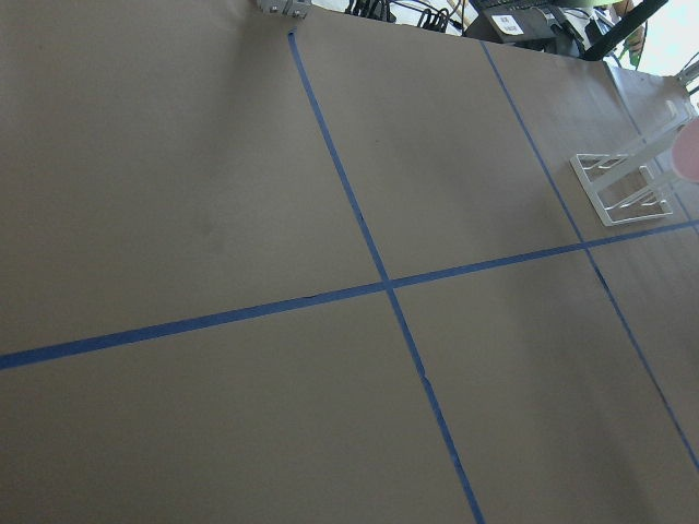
1. For this image, determine the depth of the surface at (x=568, y=200). I need it in millimeters.
805mm.
2. For this image, determine the depth of the surface at (x=506, y=164). I need it in millimeters.
759mm.
3. For this image, determine the depth of the surface at (x=319, y=341). I need it in millimeters.
476mm.
